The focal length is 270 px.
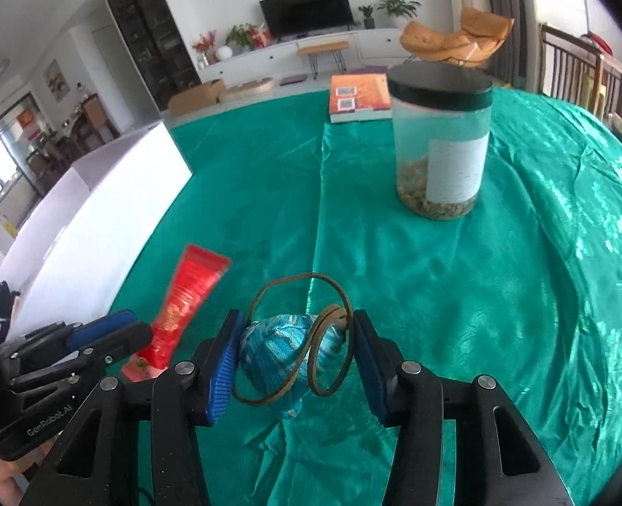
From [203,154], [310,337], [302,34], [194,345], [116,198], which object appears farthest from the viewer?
[302,34]

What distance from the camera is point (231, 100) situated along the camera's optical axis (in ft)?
7.47

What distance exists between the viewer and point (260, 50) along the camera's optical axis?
2084 mm

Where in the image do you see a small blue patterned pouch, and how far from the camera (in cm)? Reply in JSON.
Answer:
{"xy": [281, 355], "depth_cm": 9.4}

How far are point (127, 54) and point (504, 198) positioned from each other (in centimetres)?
476.7

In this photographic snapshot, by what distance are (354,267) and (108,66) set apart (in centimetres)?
484.8

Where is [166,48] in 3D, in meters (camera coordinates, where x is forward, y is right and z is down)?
(2.050, -1.627, -2.373)

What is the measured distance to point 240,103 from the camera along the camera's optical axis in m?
2.16

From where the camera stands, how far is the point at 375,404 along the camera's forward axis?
0.237ft

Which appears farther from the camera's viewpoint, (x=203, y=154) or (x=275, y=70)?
(x=275, y=70)

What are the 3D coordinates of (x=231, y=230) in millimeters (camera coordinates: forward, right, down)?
(249, -76, -22)

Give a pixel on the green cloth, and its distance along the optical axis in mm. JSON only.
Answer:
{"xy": [514, 286], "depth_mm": 151}

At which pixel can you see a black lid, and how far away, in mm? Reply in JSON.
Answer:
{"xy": [440, 86], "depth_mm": 115}

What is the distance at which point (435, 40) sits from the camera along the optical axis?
4.127 ft

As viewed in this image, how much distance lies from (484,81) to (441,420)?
0.18m

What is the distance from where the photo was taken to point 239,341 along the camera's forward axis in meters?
0.10

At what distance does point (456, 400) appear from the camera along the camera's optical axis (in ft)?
0.22

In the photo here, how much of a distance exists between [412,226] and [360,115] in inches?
7.99

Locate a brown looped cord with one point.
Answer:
(329,307)

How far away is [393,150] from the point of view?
0.27 meters

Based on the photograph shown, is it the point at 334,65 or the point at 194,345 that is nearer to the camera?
the point at 194,345
